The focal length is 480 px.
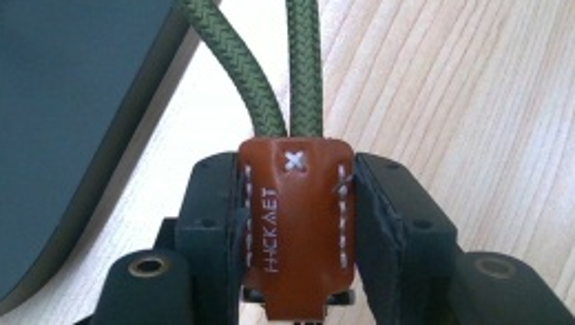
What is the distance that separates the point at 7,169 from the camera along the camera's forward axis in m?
0.207

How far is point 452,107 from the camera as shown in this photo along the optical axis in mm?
219

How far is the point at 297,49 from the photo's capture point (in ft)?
0.341

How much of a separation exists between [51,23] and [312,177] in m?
0.177

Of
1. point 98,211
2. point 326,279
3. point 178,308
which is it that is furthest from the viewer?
point 98,211

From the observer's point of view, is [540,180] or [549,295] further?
[540,180]

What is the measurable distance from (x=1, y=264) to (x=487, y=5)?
9.67 inches

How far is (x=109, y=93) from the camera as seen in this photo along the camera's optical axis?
21.4 cm

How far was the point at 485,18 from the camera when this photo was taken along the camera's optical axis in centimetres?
22.6

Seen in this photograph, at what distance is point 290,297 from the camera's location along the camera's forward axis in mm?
97

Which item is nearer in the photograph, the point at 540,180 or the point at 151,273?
the point at 151,273

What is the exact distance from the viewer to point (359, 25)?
0.733 ft

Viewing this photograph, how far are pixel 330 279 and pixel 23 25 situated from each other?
0.644ft

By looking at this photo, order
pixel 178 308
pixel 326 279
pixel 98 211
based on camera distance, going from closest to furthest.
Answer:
pixel 178 308, pixel 326 279, pixel 98 211

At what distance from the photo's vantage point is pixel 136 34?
21.9cm

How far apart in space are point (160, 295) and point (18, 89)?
0.608 feet

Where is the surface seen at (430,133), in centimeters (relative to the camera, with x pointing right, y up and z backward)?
(6.3, 1.2, -21.7)

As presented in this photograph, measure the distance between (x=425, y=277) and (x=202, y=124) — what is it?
0.500ft

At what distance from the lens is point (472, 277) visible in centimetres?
7.4

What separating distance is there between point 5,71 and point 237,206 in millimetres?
177

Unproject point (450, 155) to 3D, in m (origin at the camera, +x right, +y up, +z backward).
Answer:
(0.071, 0.003, -0.216)

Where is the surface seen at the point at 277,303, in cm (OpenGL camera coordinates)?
(-0.2, -2.9, -9.7)

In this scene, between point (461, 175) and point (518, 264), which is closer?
point (518, 264)
